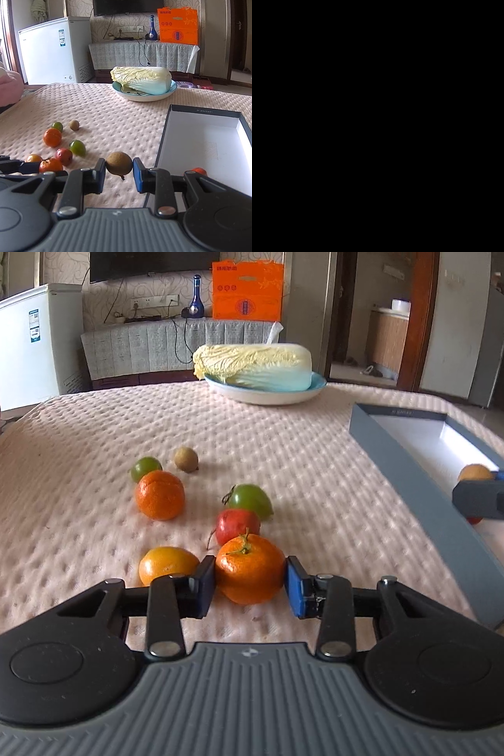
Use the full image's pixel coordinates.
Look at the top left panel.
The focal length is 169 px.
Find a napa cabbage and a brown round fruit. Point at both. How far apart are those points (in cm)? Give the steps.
Napa cabbage: pixel (141, 80), depth ≈ 47.9 cm
Brown round fruit: pixel (119, 163), depth ≈ 13.1 cm
Gap across the image ≈ 16.6 cm
Depth gap = 47.9 − 13.1 = 34.8 cm
Straight-line distance = √(gap across the image² + depth gap²) = √(16.6² + 34.8²) = 38.6 cm
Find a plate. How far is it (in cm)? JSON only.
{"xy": [145, 97], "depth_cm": 44.4}
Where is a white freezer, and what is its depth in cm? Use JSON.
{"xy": [52, 49], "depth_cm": 173.9}
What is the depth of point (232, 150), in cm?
26.4
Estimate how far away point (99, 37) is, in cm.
212.8
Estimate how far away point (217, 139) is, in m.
0.298
